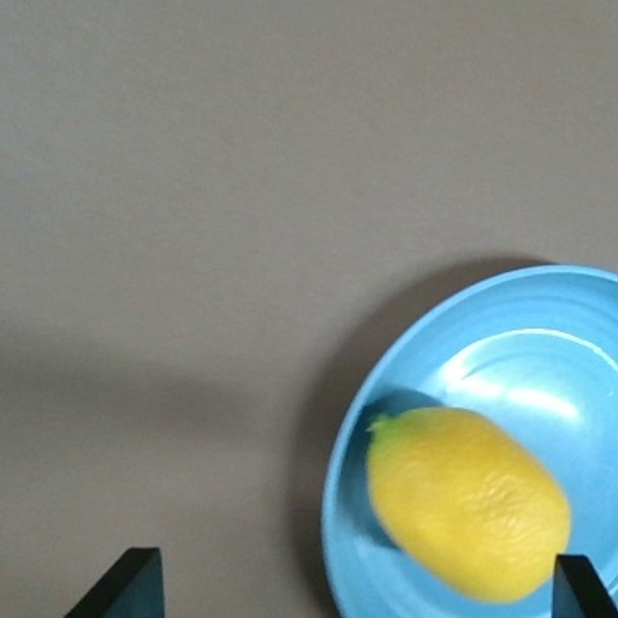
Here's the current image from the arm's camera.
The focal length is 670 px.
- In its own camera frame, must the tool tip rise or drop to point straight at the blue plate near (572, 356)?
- up
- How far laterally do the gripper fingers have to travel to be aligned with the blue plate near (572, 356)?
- 8.8 cm right
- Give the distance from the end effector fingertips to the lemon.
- ~7.3 cm
